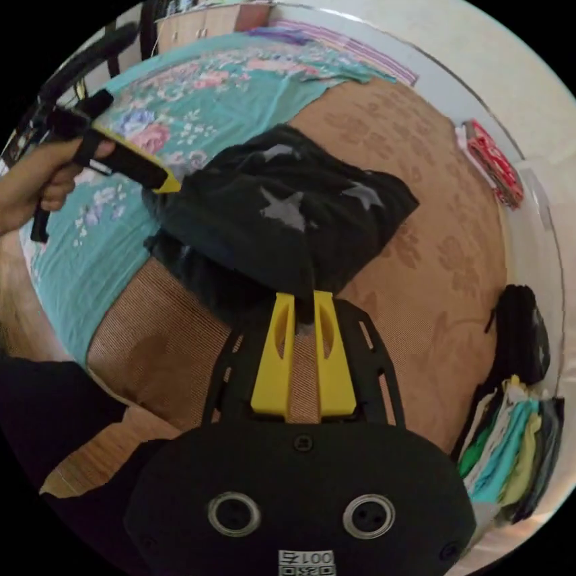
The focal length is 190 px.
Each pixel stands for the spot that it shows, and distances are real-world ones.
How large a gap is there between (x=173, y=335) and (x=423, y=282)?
540 mm

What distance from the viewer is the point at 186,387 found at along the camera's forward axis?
24.6cm

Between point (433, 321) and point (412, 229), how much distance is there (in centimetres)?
24.6

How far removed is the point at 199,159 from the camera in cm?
34.7

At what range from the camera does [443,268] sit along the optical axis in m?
0.425

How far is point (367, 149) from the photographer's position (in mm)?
470

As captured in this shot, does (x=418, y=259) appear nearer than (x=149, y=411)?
No

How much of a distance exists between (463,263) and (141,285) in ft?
2.793

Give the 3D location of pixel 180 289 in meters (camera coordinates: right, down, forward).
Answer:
(-0.172, 0.001, 0.278)

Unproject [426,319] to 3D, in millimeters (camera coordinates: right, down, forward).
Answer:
(333, 73, 377)

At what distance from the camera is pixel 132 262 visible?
0.269m

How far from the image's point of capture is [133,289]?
26.0 cm

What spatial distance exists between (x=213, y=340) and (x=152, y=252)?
7.11 inches

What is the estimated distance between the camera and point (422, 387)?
34.4cm

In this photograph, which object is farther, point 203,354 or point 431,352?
point 431,352

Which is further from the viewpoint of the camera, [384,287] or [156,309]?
[384,287]

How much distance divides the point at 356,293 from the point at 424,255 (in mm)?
254

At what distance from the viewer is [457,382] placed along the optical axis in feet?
1.233

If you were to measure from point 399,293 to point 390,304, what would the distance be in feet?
0.124

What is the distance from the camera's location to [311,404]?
0.286 metres

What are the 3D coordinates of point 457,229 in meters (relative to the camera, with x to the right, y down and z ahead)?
(0.601, -0.218, 0.489)
